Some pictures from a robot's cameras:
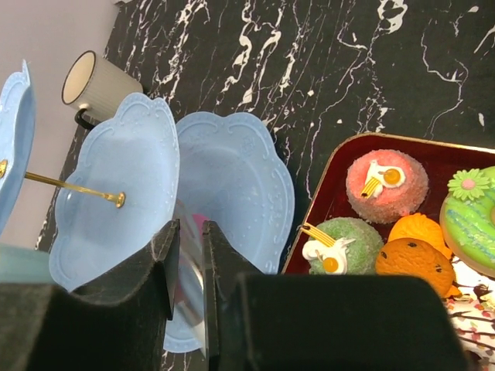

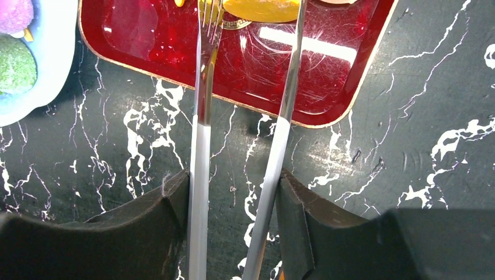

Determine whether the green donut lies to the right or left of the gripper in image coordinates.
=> Left.
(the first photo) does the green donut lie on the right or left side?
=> Right.
